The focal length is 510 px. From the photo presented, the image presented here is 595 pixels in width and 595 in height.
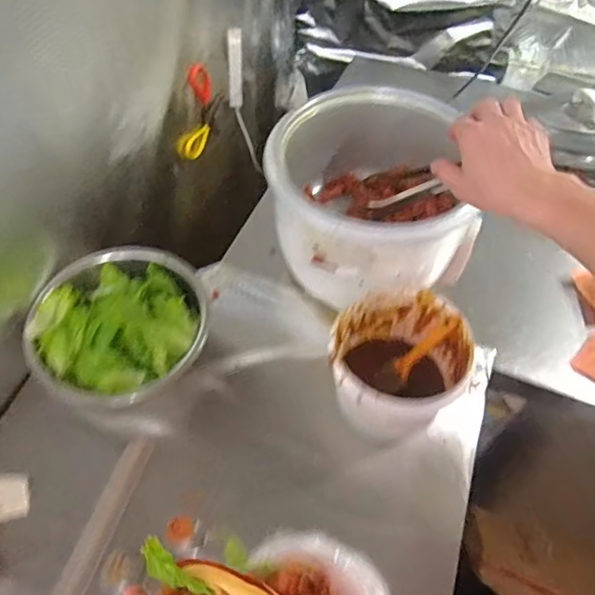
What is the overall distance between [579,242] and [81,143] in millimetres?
727

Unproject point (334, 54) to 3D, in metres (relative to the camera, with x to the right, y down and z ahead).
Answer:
(0.107, -0.705, 1.531)

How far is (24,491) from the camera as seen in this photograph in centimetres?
68.6

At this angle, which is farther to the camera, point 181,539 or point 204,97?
point 204,97

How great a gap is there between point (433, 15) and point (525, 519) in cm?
135.5

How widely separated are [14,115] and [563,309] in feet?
2.97

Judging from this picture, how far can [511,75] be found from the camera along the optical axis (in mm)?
1362

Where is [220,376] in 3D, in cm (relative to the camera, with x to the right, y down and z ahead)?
(-13.9, 14.2, 89.6)

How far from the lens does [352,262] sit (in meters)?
0.73

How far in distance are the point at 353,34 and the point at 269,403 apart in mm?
1086

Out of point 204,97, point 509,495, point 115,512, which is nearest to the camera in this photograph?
point 115,512

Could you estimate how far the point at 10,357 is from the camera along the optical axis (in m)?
0.77

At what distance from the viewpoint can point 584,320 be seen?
0.88 metres

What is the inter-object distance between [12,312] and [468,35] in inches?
49.85

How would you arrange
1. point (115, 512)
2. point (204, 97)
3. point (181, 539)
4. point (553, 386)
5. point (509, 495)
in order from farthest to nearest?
point (509, 495) → point (204, 97) → point (553, 386) → point (115, 512) → point (181, 539)

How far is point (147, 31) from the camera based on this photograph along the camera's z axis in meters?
0.88

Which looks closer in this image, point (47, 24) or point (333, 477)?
point (47, 24)

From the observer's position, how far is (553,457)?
1.36m

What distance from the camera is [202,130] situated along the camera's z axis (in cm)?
113.7

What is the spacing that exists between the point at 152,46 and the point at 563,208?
75.5cm

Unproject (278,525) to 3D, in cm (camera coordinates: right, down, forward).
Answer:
(-3.3, 40.0, 86.8)

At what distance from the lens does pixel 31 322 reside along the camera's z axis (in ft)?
2.45

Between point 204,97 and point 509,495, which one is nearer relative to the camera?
point 204,97
